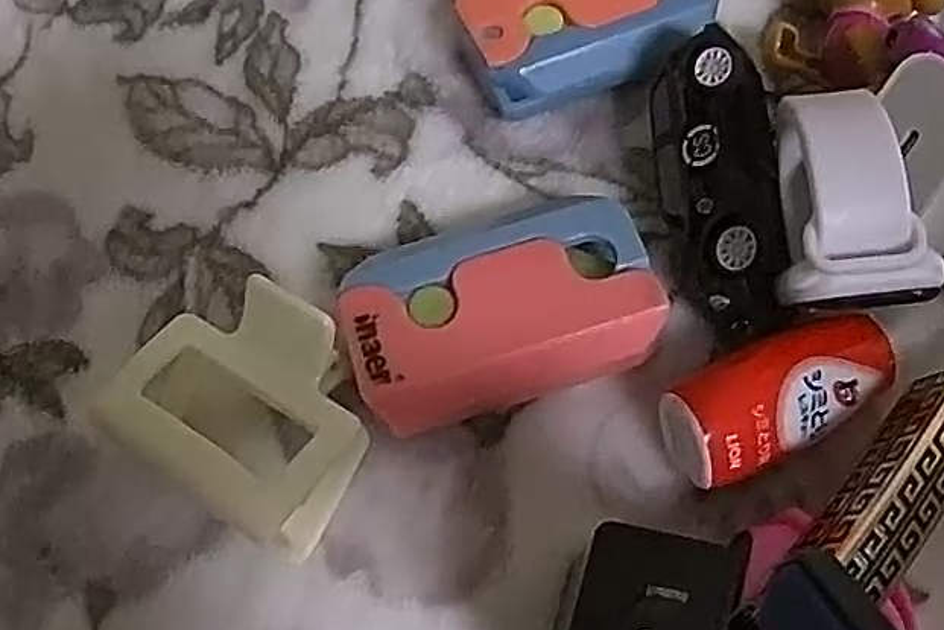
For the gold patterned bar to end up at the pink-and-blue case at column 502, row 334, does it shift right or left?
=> left
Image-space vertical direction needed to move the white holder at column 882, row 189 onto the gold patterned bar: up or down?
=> down
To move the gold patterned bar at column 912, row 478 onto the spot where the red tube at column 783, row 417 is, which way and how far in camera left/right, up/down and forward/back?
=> 1.8 centimeters left, 1.0 centimeters up and 2.4 centimeters forward
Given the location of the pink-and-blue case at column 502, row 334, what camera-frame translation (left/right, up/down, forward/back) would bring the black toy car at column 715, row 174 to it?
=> 4.8 centimeters left, 3.5 centimeters down and 0.1 centimeters forward
